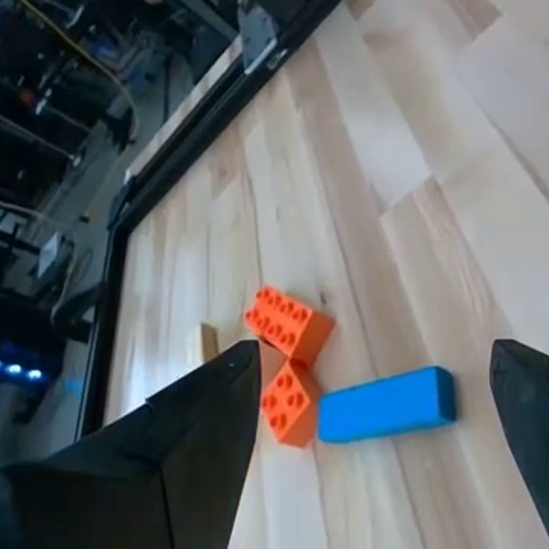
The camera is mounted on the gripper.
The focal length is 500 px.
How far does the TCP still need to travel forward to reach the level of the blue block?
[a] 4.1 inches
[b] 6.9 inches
a
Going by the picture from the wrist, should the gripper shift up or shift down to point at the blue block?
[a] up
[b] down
b
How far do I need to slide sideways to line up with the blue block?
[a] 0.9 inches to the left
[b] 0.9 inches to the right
b
